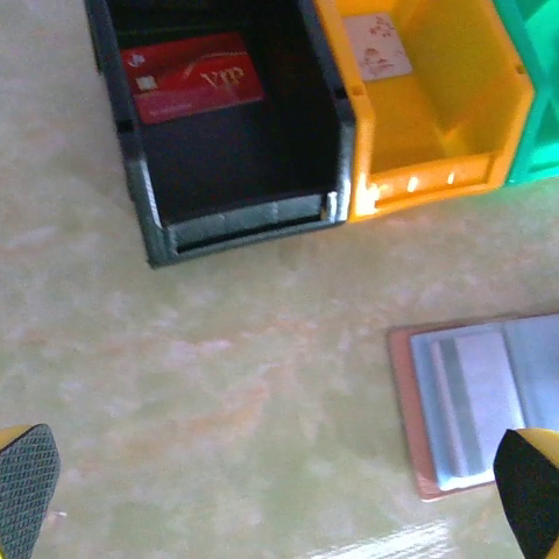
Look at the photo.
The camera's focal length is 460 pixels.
From which side should air be blown at the red VIP card near column 179, row 78 to move it away from the photo's middle, left or right? Answer in JSON.
Answer:
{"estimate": "right"}
Which answer, right or left, is the true side of the gripper where the red VIP card near column 179, row 78 sits in the camera view? Answer in JSON.
Answer:
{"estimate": "left"}
